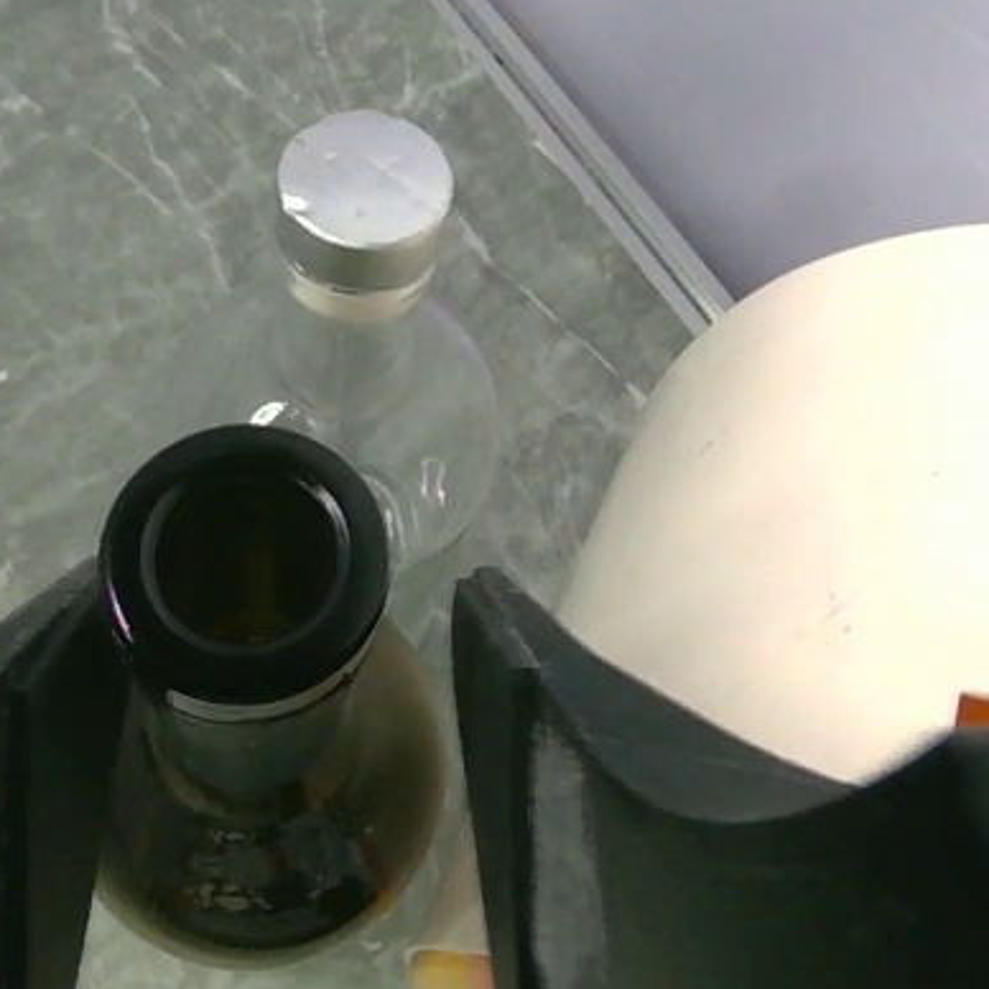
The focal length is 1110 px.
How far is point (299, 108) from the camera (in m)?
0.510
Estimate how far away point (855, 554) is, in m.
0.189
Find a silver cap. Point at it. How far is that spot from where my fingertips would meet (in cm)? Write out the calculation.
Where the fingertips would meet: pixel (293, 595), depth: about 14.9 cm
Silver cap: pixel (365, 169), depth: about 20.4 cm
Ahead = object depth - fingertip depth = 20.4 - 14.9 = 5.5 cm
Right of the fingertips: about 1.1 cm
Down from the fingertips: about -7.2 cm
Total distance = sqrt(ahead^2 + right^2 + down^2) = sqrt(5.5^2 + 1.1^2 + (-7.2)^2) = 9.1 cm
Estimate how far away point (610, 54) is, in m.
0.527
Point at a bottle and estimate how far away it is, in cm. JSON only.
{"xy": [238, 875], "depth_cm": 18.1}
